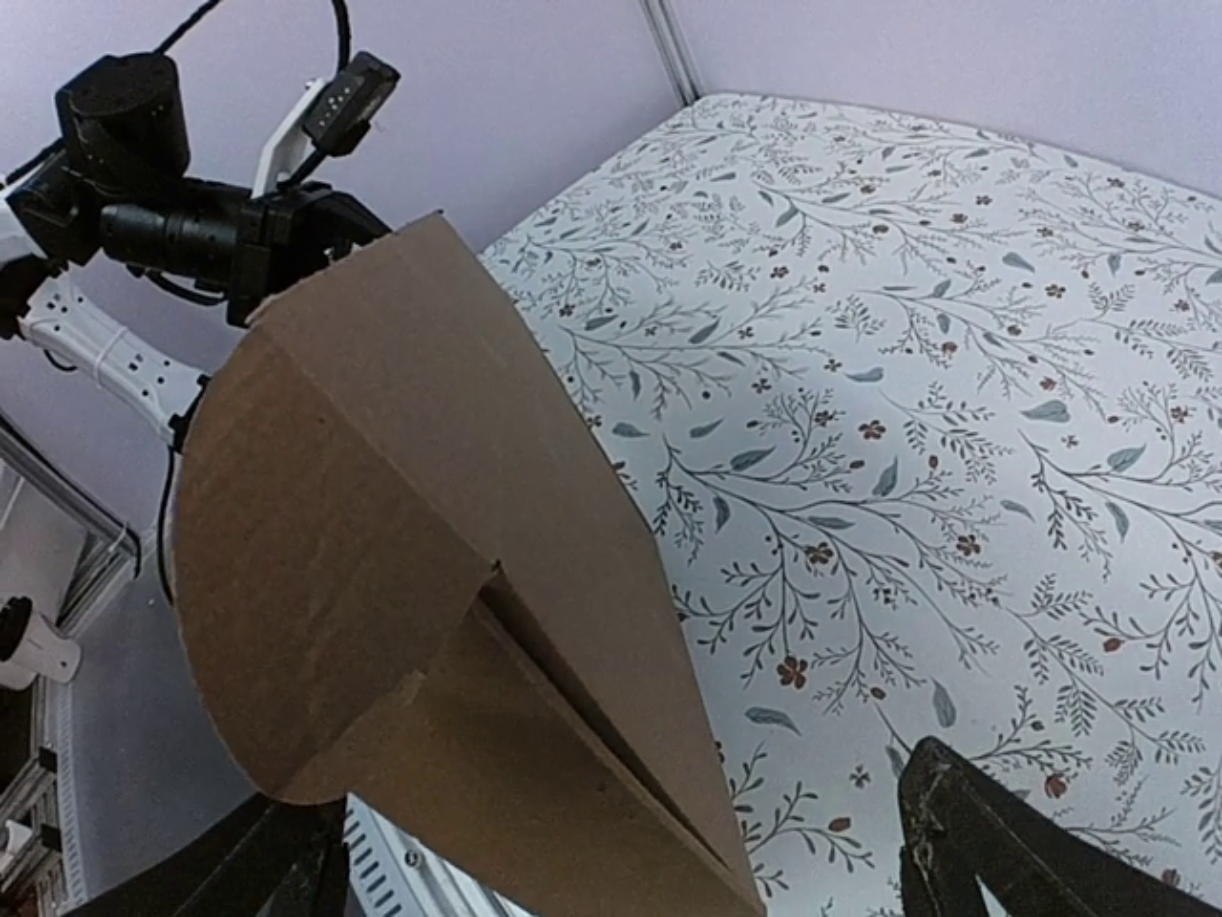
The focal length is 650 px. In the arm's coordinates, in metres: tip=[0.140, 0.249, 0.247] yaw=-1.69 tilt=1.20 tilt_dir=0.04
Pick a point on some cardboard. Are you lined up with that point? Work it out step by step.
Cardboard: pixel (430, 625)
Going straight down, the gripper lands at: (809, 872)
Offset right in the image ≈ -0.015 m
Offset up in the image ≈ 0.018 m
Image right, in the arm's axes = (cos(yaw), sin(yaw)) = (cos(-1.69), sin(-1.69)) = (-0.119, -0.993)
Image up, in the arm's axes = (-sin(yaw), cos(yaw)) = (0.993, -0.119)
Move = offset right × image right + offset up × image up = -0.015 × (-0.119, -0.993) + 0.018 × (0.993, -0.119) = (0.020, 0.013) m
New position = tip + move = (0.140, 0.249) + (0.020, 0.013) = (0.160, 0.262) m
Length of the move = √(0.020² + 0.013²) = 0.024 m
Lined up (within 0.02 m)? 0.024 ≥ 0.02, so no
